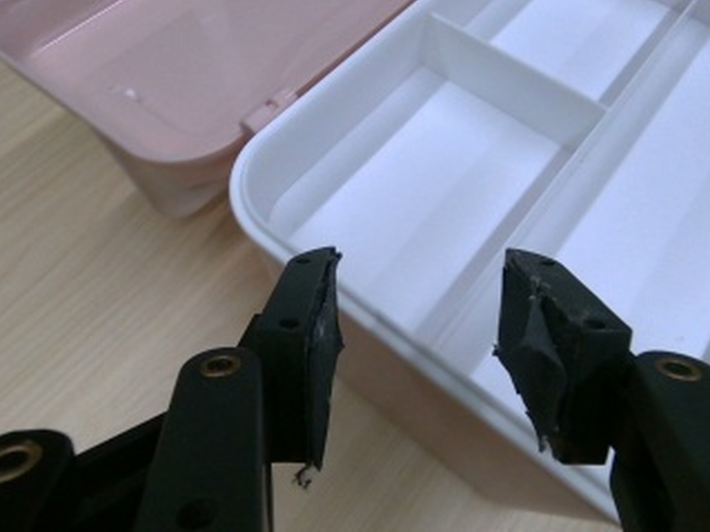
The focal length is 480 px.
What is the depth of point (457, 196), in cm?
17.5
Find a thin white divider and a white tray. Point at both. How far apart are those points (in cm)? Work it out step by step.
Thin white divider: at (528, 94), depth ≈ 18.0 cm
White tray: at (610, 134), depth ≈ 18.9 cm
Gap across the image ≈ 3.8 cm
Depth gap = 18.9 − 18.0 = 0.9 cm
Total distance = √(gap across the image² + depth gap²) = √(3.8² + 0.9²) = 3.9 cm
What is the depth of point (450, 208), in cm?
17.2
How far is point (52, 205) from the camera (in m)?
0.285
